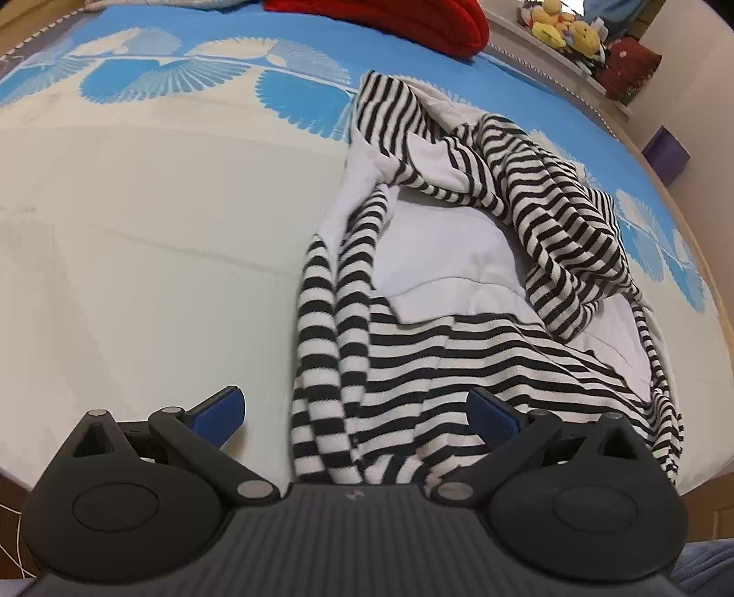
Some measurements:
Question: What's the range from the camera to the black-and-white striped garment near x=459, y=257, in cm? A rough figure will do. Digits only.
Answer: 29

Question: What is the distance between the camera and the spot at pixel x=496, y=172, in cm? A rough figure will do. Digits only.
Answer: 34

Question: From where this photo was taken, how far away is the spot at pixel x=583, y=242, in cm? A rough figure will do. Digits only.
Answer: 29

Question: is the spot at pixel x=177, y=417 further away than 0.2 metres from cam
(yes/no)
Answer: No

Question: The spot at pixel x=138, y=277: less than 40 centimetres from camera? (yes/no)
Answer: Yes

